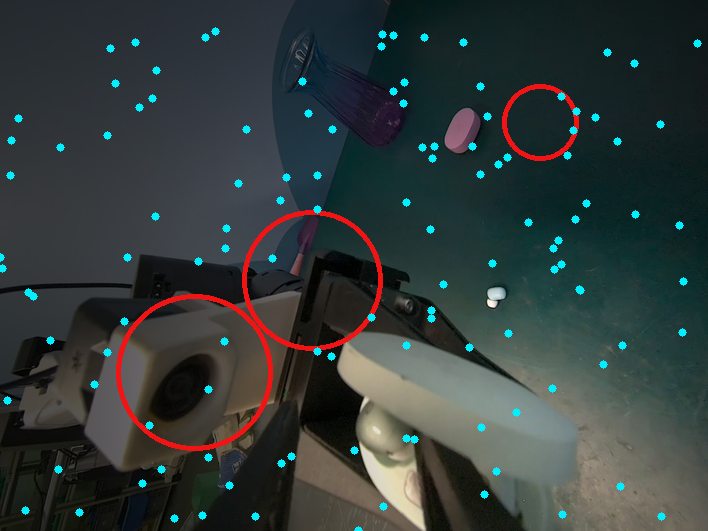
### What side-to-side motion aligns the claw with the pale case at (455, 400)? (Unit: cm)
Maybe 2.2 cm right.

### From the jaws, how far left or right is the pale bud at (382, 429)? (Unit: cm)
For the pale bud at (382, 429): 0.9 cm right.

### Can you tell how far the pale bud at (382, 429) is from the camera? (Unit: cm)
I'd say 9.3 cm.

